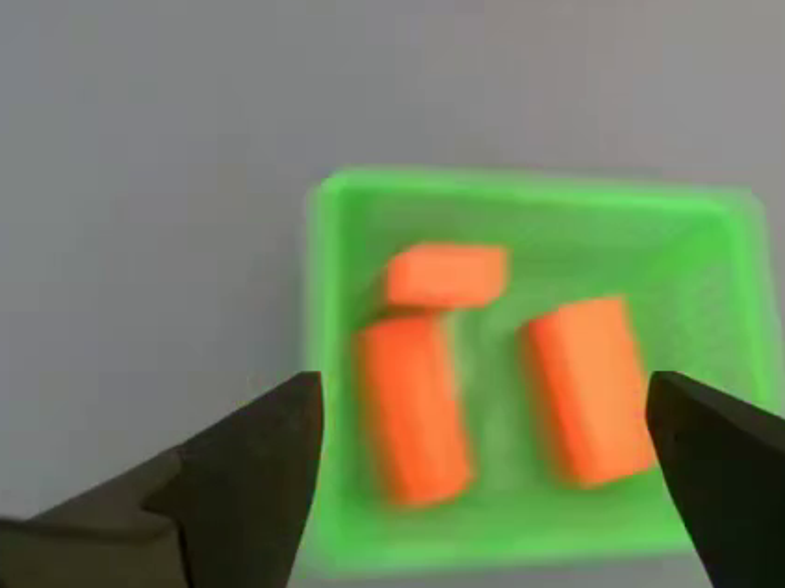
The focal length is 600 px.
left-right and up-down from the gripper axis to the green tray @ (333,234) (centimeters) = left: 4, up: 1
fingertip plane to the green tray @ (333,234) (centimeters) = 7
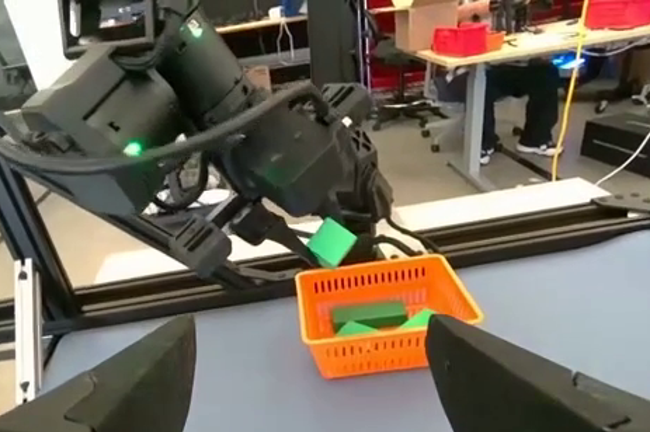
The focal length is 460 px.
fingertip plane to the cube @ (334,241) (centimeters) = 25
